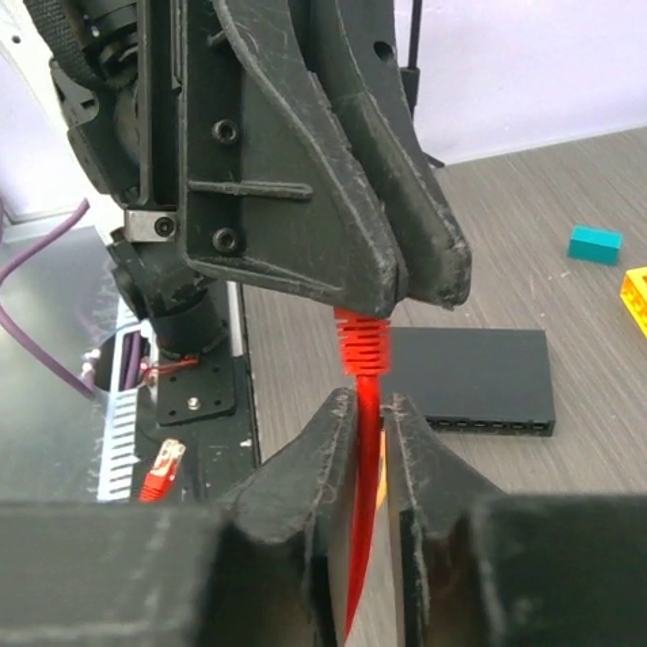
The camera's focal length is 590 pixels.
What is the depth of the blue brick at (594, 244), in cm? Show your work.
Actual size ≈ 5.0 cm
Opposite edges: (569, 240), (619, 249)
Size in pixels = √((619 - 569)² + (249 - 240)²) = 51 px
Depth = focal length · actual size / size in pixels = 590 · 5.0 / 51 = 57.8 cm
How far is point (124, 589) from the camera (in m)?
0.032
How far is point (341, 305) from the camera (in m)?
0.129
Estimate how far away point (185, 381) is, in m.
0.538
